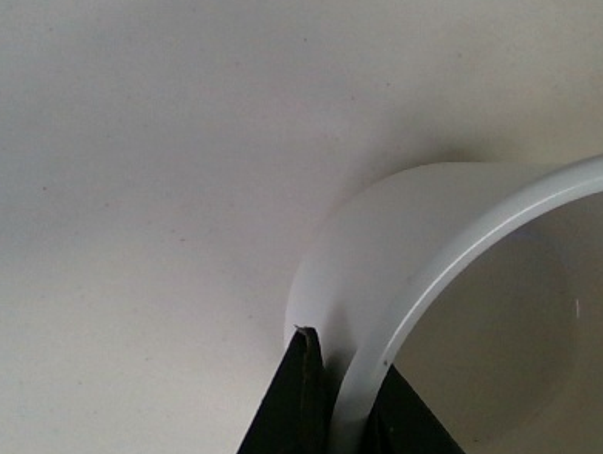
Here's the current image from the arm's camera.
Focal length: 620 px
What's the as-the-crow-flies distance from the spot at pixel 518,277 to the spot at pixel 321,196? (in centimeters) 5.8 centimeters
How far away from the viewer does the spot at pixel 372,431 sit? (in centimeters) 7.6 centimeters
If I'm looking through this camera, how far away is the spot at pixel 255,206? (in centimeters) 16.3 centimeters
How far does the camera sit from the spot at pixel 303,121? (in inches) 6.5 inches
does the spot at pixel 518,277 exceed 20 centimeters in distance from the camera no
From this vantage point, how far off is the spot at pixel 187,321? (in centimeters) 16.2 centimeters
